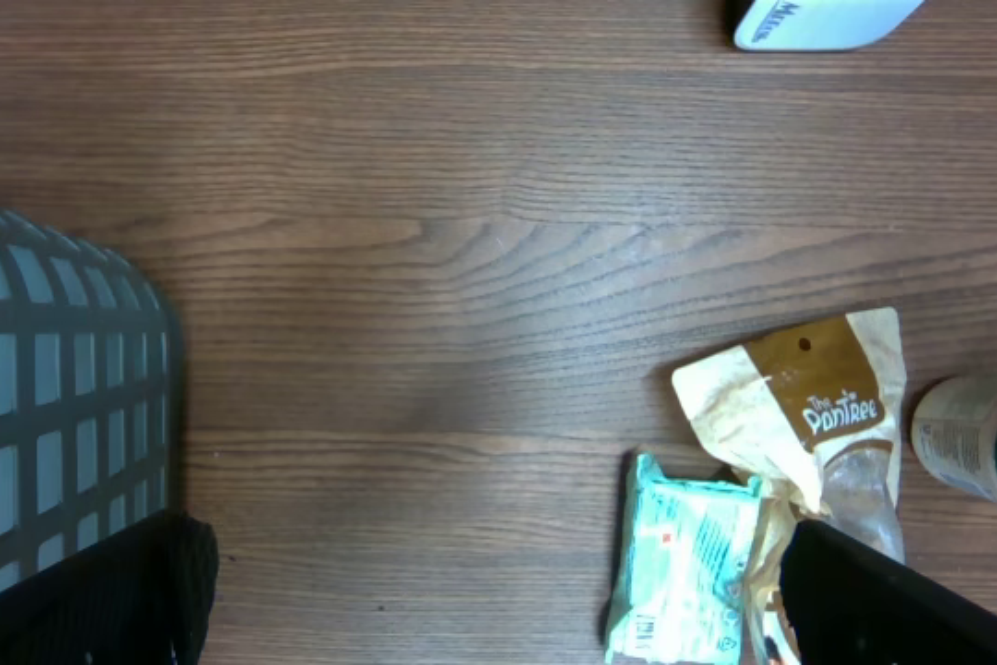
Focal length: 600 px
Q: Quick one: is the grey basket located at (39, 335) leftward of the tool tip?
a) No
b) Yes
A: b
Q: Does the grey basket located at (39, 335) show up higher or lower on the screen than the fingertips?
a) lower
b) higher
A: b
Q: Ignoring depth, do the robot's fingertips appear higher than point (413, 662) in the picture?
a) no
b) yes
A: b
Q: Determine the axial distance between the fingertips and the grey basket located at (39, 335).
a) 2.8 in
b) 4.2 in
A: b
